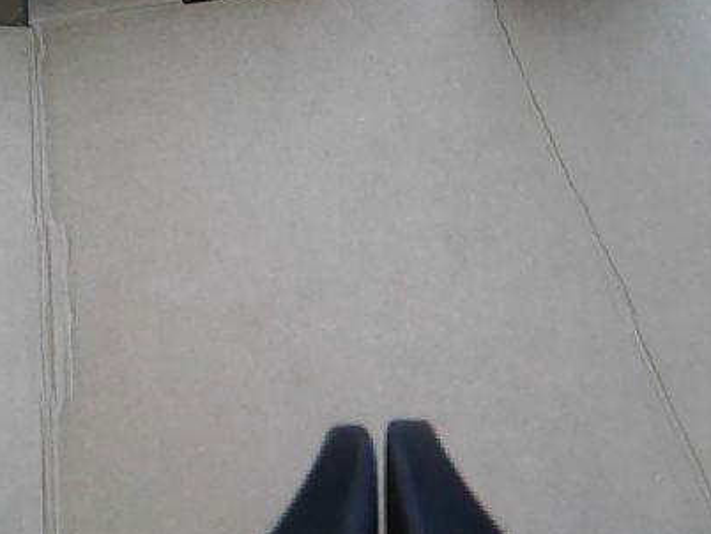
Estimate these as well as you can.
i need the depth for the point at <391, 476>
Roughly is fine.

10 centimetres.

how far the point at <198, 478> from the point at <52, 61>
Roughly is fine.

18 centimetres.

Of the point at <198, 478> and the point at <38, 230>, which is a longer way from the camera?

The point at <38, 230>.

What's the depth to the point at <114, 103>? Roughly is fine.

33 centimetres.

